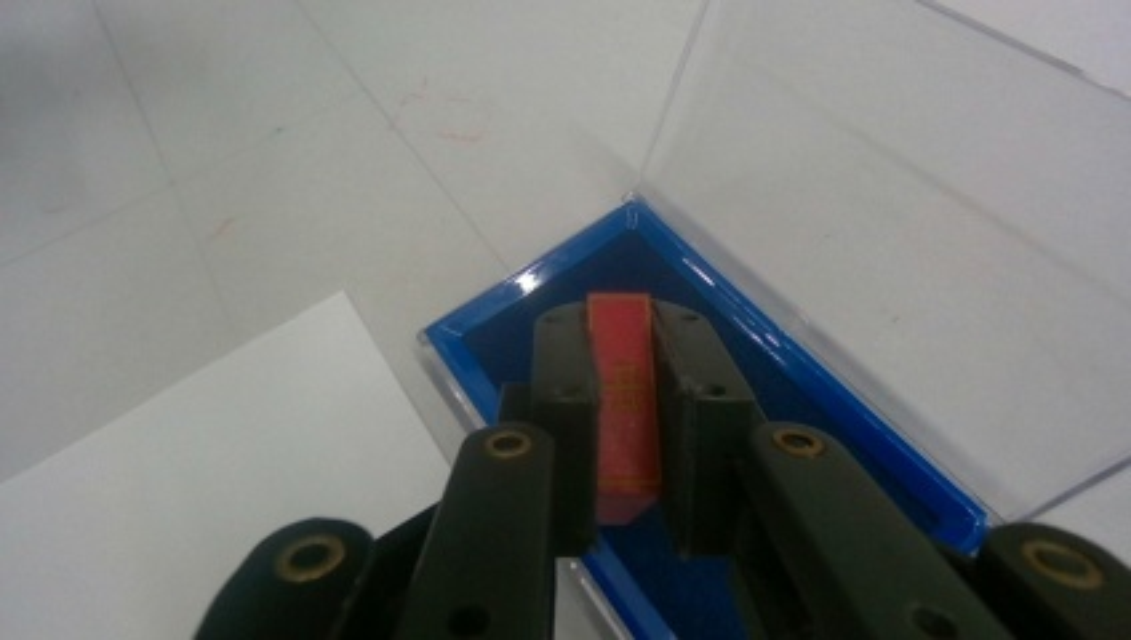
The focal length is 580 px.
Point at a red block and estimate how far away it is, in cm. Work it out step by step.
Pixel: (617, 313)
Edge pixels: (619, 295), (630, 522)
Size in pixels = √((630 - 619)² + (522 - 295)²) = 227 px
True size ≈ 4.0 cm
Depth = focal length · true size / size in pixels = 580 · 4.0 / 227 = 10.2 cm
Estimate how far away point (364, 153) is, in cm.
24.2
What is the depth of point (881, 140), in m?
0.22
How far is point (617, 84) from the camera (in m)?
0.25
